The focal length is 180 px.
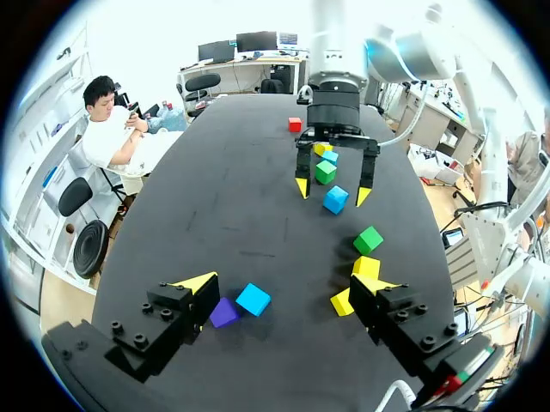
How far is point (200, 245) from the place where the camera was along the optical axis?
0.263 metres

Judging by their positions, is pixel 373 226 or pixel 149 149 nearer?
pixel 373 226

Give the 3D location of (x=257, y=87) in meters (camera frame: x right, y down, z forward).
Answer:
(-0.426, -2.016, 2.451)

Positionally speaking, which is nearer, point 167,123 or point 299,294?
point 299,294

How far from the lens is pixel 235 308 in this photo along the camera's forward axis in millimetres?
210

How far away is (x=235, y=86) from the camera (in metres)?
2.437

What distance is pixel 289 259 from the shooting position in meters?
0.255

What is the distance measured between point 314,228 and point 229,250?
0.137 meters

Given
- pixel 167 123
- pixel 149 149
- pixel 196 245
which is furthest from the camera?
pixel 167 123

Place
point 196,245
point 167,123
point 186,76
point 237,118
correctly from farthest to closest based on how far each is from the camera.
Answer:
point 186,76 → point 167,123 → point 237,118 → point 196,245

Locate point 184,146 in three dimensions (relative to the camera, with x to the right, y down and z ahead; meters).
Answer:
(-0.273, -0.176, 0.424)

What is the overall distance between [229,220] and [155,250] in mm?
147

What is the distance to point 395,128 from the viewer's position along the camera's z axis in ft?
6.691

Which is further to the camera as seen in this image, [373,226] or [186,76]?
[186,76]

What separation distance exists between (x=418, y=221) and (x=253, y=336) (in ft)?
1.182

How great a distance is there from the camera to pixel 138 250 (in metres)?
0.246

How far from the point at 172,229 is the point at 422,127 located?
2.126 meters

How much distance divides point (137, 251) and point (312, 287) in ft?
1.011

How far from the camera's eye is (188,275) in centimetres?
23.3

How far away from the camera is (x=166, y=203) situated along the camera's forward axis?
30.9 centimetres

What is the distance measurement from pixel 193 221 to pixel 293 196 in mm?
182

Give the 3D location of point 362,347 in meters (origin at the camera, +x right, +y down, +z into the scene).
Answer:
(0.107, 0.186, 0.175)

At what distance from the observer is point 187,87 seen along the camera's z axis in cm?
112.5
